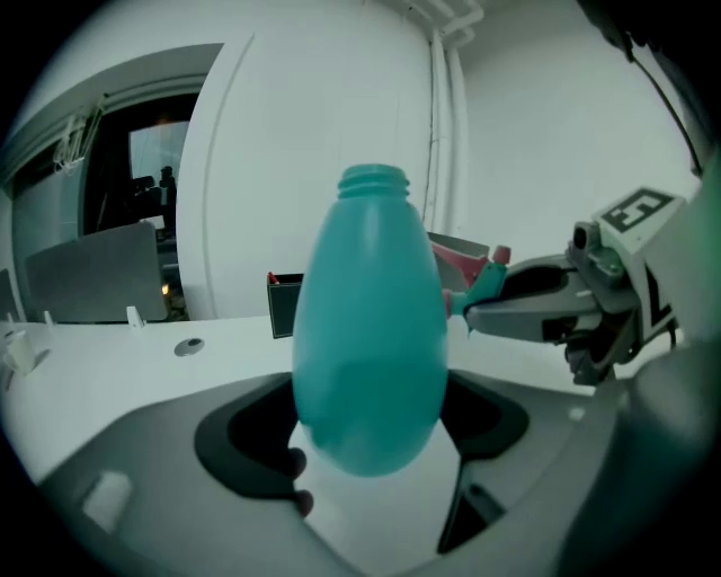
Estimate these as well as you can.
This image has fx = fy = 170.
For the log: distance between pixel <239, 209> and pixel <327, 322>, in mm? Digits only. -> 589
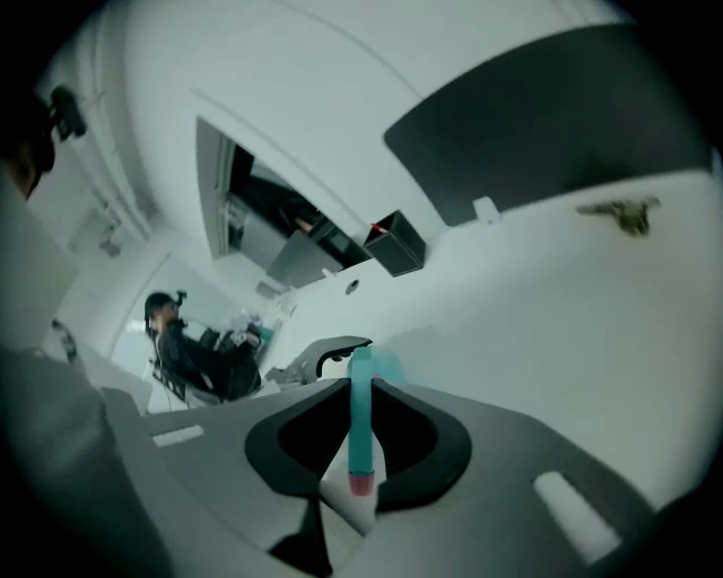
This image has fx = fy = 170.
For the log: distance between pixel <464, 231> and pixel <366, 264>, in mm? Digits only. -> 320
